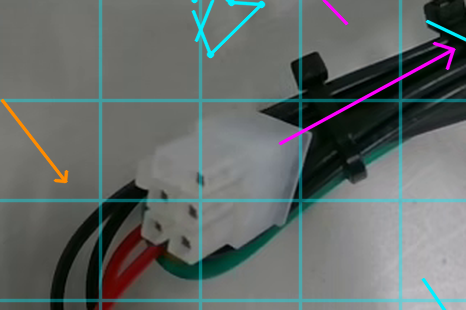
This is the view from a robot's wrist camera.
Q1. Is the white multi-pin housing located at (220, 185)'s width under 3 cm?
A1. Yes.

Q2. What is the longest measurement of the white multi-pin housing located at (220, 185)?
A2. 2.5 cm.

